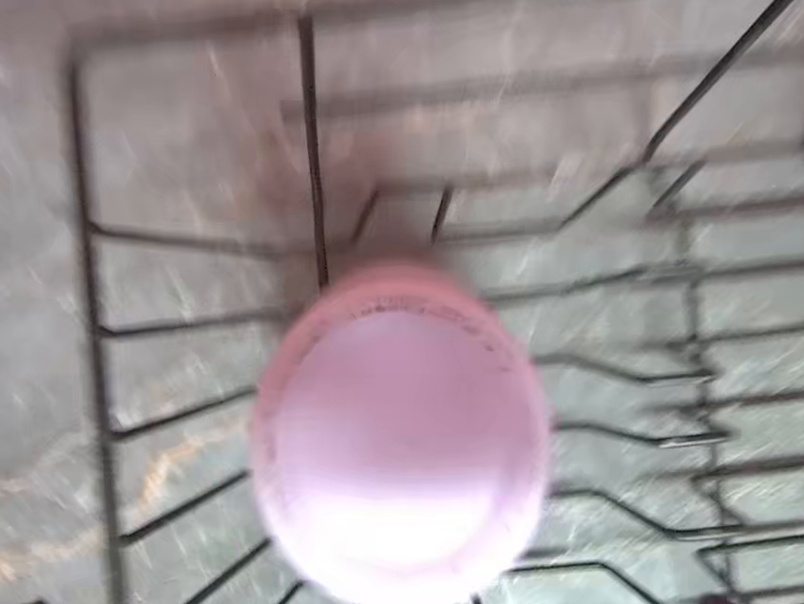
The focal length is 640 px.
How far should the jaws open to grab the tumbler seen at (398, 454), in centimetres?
The physical width of the tumbler seen at (398, 454) comes out to 6.2 centimetres.

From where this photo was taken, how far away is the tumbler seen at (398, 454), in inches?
Looking through the camera, the tumbler seen at (398, 454) is about 5.0 inches away.

